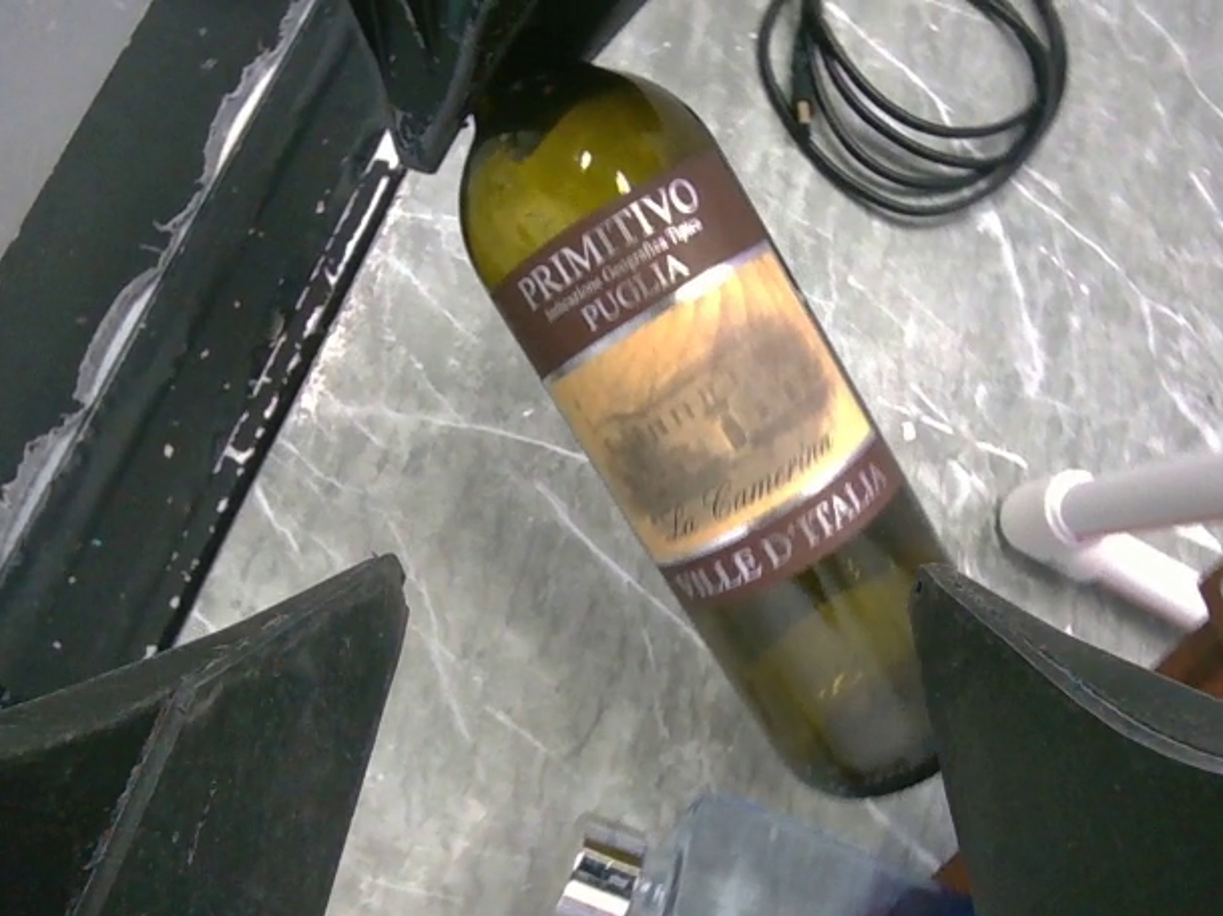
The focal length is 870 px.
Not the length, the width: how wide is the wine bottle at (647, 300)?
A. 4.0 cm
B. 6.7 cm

B. 6.7 cm

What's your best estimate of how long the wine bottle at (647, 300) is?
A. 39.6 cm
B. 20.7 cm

B. 20.7 cm

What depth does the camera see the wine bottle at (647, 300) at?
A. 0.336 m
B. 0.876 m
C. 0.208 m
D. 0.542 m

C. 0.208 m

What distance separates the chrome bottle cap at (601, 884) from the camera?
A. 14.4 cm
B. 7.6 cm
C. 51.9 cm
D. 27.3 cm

D. 27.3 cm

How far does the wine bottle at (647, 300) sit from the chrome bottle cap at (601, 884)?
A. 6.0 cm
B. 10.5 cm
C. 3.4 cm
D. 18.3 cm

D. 18.3 cm

